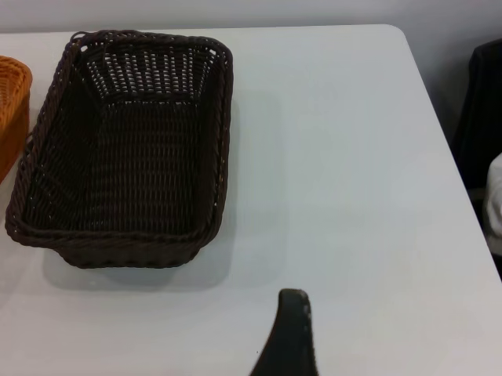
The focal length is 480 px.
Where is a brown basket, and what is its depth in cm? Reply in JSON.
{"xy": [121, 186], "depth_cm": 57.5}
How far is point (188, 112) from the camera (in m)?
0.651
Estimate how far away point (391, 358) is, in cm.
46.4
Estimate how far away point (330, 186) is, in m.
0.582
